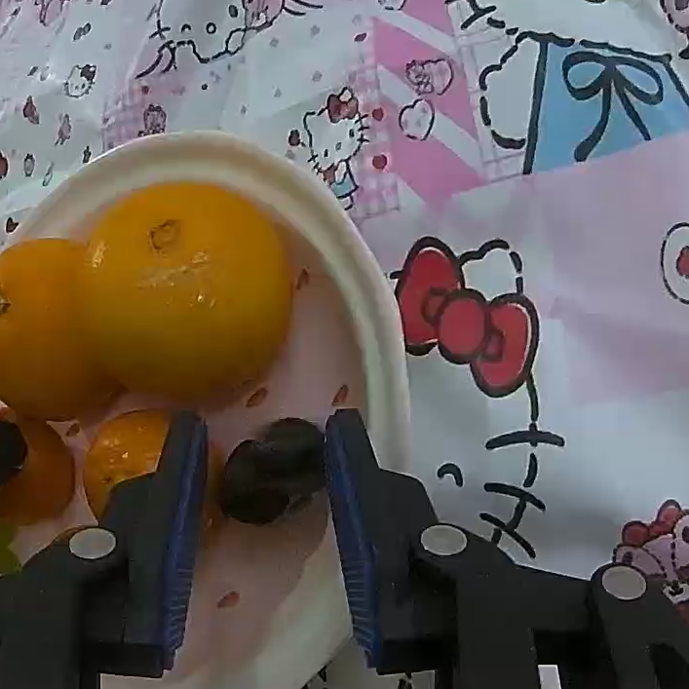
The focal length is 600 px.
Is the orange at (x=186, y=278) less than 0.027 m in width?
nope
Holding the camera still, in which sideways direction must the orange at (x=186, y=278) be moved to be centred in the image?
right
